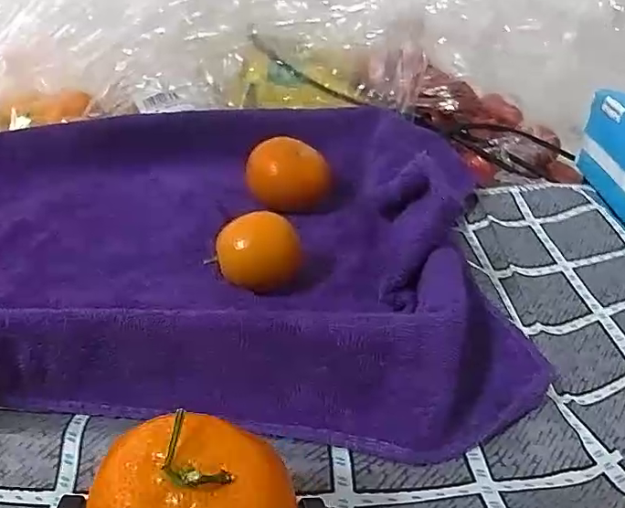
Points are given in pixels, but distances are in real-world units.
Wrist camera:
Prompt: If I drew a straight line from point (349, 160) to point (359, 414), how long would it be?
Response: Approximately 18.7 cm.

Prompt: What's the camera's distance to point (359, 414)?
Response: Estimated at 16.2 cm.

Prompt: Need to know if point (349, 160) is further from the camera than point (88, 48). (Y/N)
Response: N

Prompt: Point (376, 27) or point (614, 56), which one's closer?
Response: Point (376, 27), I think.

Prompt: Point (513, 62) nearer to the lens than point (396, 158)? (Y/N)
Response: N

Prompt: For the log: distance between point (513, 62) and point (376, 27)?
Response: I'd say 11.7 cm.

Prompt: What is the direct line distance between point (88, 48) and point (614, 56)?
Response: Looks like 42.5 cm.

